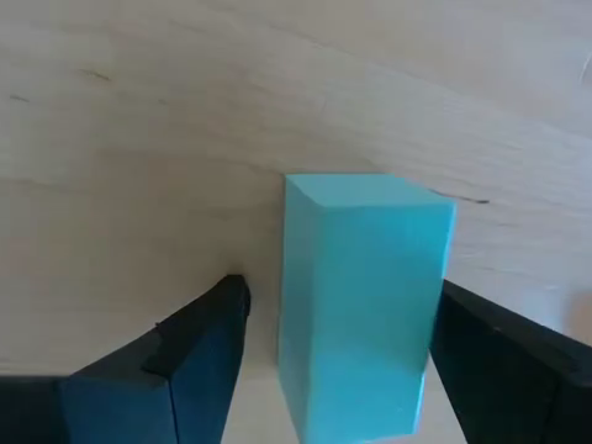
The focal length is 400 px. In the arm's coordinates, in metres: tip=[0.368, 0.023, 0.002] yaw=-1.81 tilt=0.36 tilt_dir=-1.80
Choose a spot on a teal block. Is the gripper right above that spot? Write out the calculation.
Teal block: pixel (366, 222)
Spot straight below the gripper: (326, 296)
Error right in the image ≈ -0.003 m
Error up in the image ≈ 0.029 m
Image right, in the arm's axes = (cos(yaw), sin(yaw)) = (cos(-1.81), sin(-1.81)) = (-0.237, -0.972)
Image up, in the arm's axes = (-sin(yaw), cos(yaw)) = (0.972, -0.237)
Move = error right · image right + error up · image up = -0.003 · (-0.237, -0.972) + 0.029 · (0.972, -0.237) = (0.029, -0.004) m
Goal = tip + move = (0.368, 0.023) + (0.029, -0.004) = (0.397, 0.019) m
Length of the move = √(0.029² + (-0.004)²) = 0.029 m
Lined up (within 0.02 m)? 0.029 ≥ 0.02, so no
